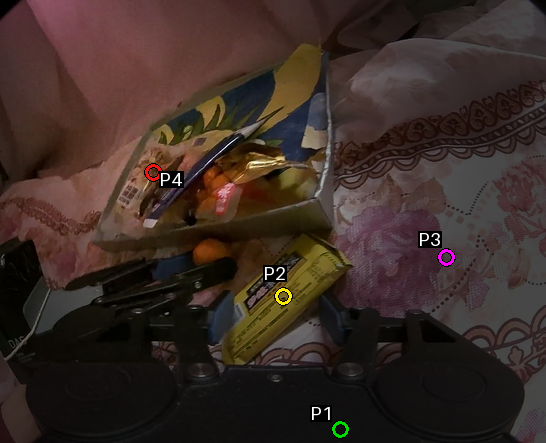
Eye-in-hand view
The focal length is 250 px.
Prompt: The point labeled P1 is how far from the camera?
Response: Approximately 3.8 centimeters.

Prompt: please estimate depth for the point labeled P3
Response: Approximately 12.7 centimeters.

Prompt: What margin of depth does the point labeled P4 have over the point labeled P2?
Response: Approximately 14.9 centimeters.

